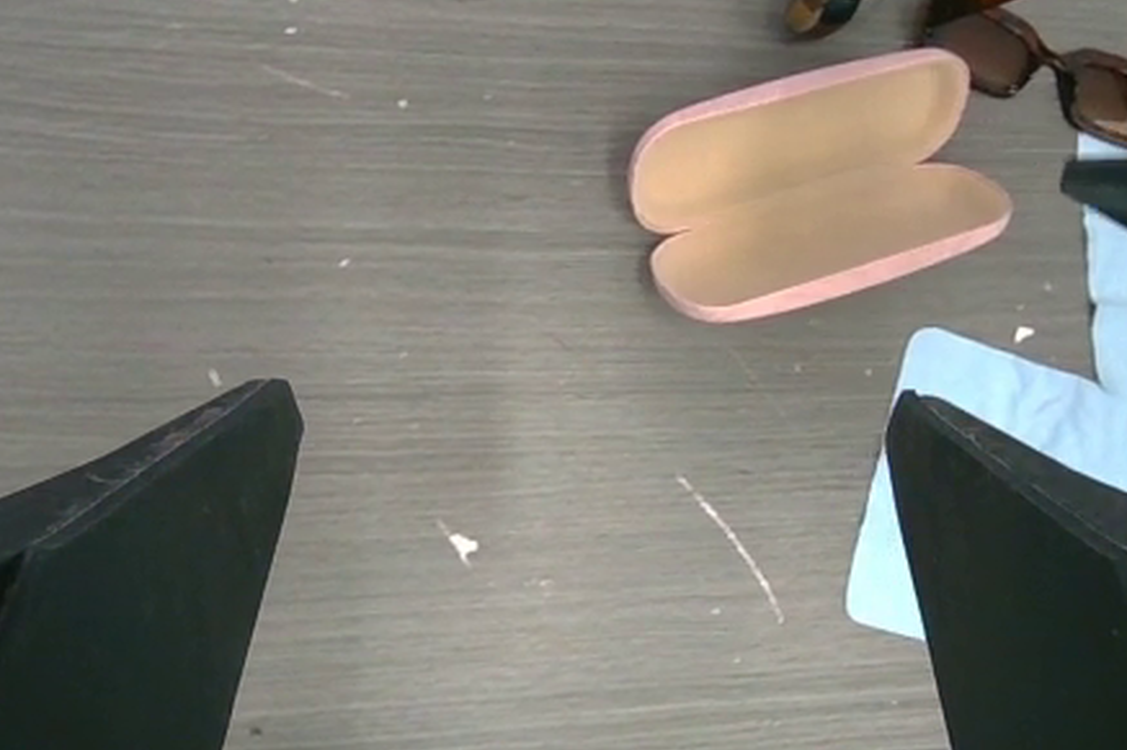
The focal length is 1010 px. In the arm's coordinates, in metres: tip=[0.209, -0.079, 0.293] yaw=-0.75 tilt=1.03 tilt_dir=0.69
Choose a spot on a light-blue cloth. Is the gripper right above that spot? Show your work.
Light-blue cloth: pixel (1063, 416)
Where the gripper would land: (455, 420)
Offset right in the picture: about 0.289 m
Offset up in the picture: about 0.004 m
Picture right, in the arm's axes = (cos(yaw), sin(yaw)) = (cos(-0.75), sin(-0.75)) = (0.732, -0.682)
Picture up, in the arm's axes = (-sin(yaw), cos(yaw)) = (0.682, 0.732)
Move = offset right * picture right + offset up * picture up = 0.289 * (0.732, -0.682) + 0.004 * (0.682, 0.732) = (0.214, -0.194) m
Goal = tip + move = (0.209, -0.079) + (0.214, -0.194) = (0.423, -0.273) m
Distance to move = sqrt(0.214^2 + (-0.194)^2) = 0.289 m
Lined up (within 0.02 m)? 0.289 >= 0.02, so no
